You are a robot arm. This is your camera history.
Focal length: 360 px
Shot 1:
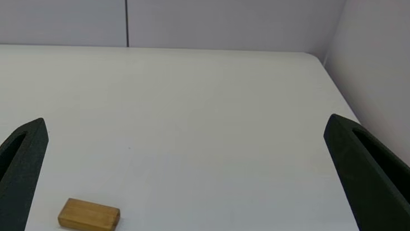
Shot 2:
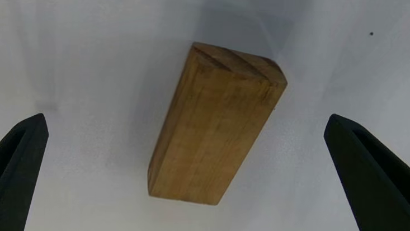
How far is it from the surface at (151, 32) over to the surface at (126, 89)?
0.038 m
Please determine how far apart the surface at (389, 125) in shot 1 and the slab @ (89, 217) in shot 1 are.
0.396 m
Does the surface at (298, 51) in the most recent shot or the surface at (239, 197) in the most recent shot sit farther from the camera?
the surface at (239, 197) in the most recent shot
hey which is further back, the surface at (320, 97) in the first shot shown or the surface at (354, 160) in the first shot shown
the surface at (320, 97) in the first shot shown
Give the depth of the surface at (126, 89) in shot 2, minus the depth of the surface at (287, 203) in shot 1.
-0.174 m
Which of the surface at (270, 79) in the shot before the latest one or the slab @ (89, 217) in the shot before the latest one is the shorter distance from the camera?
the slab @ (89, 217) in the shot before the latest one
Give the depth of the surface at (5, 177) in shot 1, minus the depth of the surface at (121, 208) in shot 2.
-0.188 m
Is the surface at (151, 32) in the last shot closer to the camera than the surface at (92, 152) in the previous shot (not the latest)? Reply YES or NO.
YES
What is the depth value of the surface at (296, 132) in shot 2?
0.247 m
